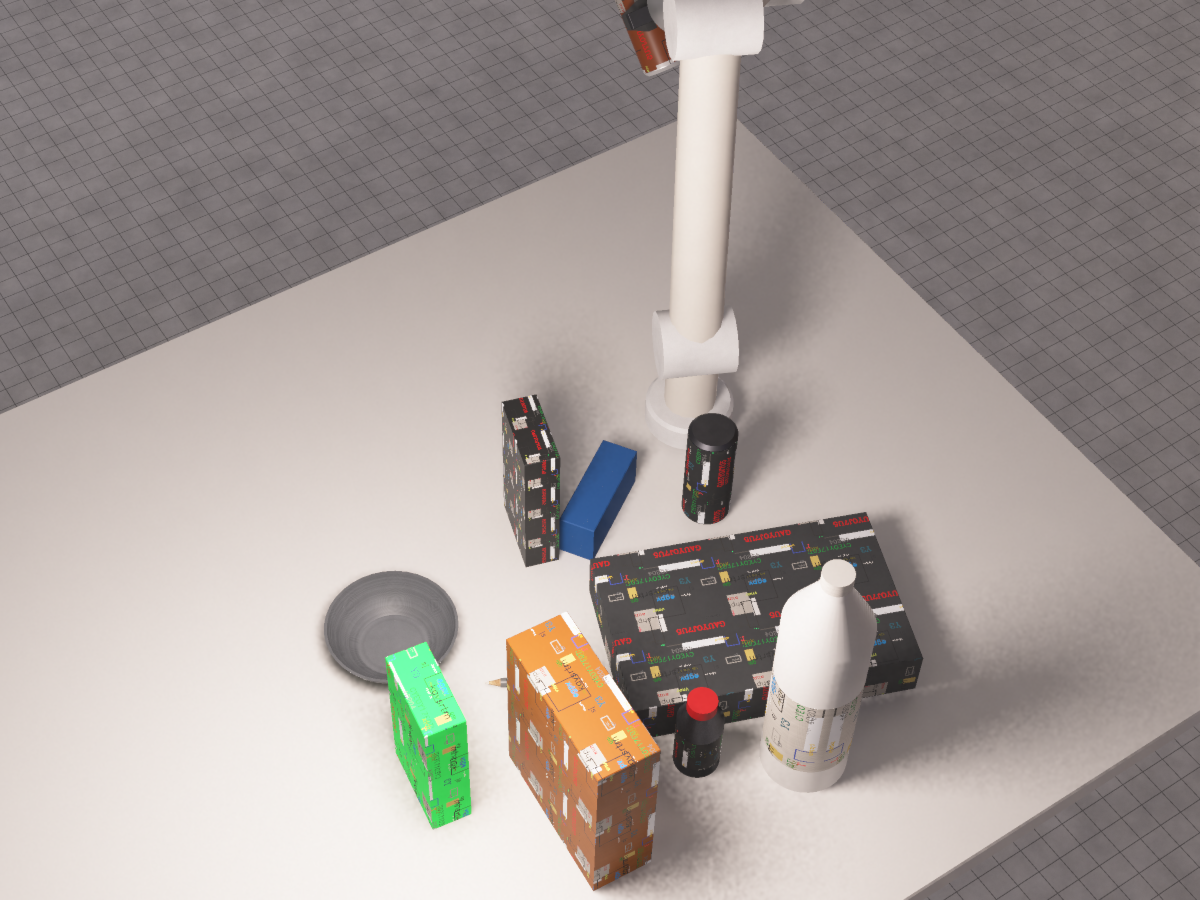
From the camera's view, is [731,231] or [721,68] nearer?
[721,68]

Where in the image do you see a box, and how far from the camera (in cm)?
(581, 750), 175.8 cm

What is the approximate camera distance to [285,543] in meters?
2.153

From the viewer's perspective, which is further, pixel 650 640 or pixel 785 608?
pixel 650 640

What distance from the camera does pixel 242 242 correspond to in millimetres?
3578

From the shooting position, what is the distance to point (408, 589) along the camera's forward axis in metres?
2.089

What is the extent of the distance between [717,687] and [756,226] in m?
0.717

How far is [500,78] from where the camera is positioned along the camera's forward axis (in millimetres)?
3876

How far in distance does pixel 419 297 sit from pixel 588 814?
80.0 cm

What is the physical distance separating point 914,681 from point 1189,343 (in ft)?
5.417

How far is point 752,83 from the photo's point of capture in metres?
3.883

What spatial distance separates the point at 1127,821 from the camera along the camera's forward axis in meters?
2.878

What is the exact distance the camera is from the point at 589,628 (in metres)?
2.092

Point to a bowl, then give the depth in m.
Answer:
[388, 621], 2.087 m

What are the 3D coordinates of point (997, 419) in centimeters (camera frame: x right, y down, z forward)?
(45.5, -3.5, 228.7)

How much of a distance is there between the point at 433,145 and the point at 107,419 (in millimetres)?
1606

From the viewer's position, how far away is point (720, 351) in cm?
214.5

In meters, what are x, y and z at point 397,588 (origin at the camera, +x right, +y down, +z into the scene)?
(-0.212, 0.145, 2.090)

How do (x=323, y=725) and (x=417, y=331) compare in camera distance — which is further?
(x=417, y=331)
